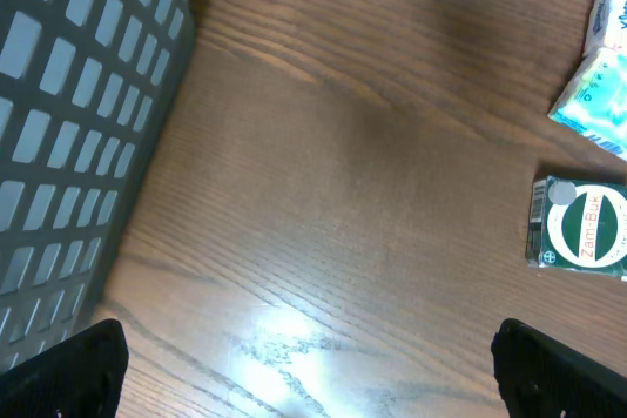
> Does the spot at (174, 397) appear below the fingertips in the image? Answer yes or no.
yes
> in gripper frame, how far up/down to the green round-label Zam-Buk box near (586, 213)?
down by 4.4 cm
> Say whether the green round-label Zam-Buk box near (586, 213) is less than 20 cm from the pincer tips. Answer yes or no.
no
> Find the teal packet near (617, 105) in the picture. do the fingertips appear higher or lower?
lower
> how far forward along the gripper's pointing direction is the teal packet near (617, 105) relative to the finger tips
19.0 cm
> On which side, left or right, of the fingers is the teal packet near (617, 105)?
right
